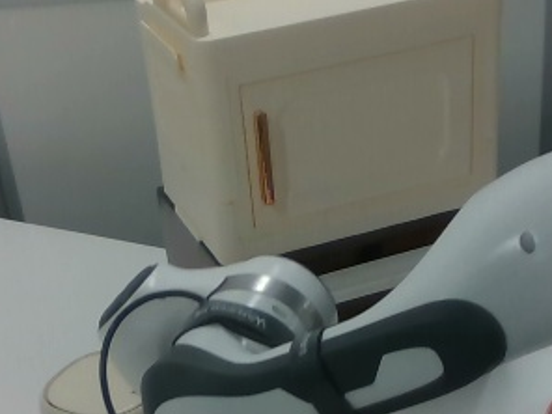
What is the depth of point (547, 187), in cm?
64.4
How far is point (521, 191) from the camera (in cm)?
65.6
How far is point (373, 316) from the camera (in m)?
0.677
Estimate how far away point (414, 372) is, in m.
0.671
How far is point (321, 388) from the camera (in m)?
0.694
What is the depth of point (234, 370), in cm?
71.8
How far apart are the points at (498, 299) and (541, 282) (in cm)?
2.6
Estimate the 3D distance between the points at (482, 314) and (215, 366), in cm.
17.8
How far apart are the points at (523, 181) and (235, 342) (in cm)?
21.2
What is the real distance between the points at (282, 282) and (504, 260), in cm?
19.7
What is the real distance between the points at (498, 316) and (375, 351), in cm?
7.4
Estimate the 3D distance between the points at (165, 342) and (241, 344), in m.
0.108
